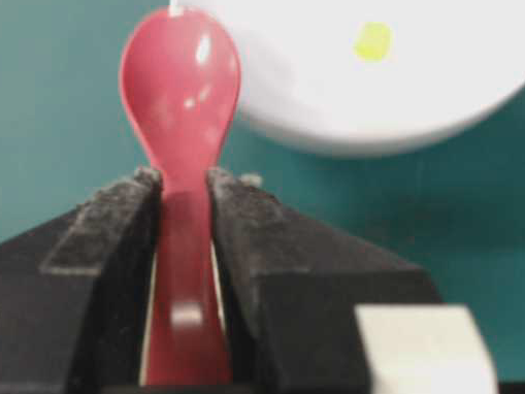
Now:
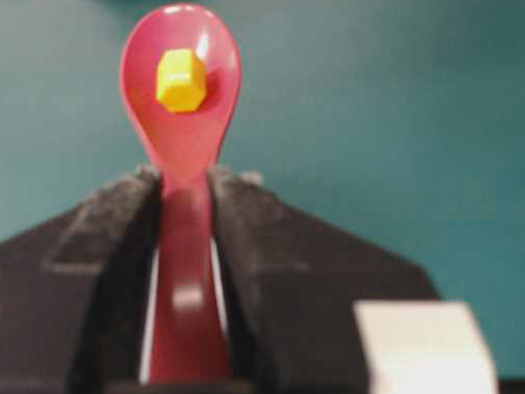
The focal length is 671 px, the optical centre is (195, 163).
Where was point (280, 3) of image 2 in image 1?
out of view
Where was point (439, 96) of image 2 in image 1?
out of view
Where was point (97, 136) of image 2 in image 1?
out of view
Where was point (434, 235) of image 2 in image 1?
out of view
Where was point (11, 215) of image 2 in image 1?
out of view
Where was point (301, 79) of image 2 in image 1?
out of view
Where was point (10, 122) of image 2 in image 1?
out of view
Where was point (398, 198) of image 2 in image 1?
out of view
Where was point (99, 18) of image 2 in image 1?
out of view
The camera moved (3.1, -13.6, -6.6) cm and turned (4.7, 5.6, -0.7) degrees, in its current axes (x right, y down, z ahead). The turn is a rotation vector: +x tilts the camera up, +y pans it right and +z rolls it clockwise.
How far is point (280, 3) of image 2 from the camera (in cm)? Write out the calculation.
Match in image 1: out of view, so can't triangulate
Estimated depth ≈ 55.7 cm
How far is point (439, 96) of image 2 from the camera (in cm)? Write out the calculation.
Match in image 1: out of view, so can't triangulate
Estimated depth ≈ 48.3 cm
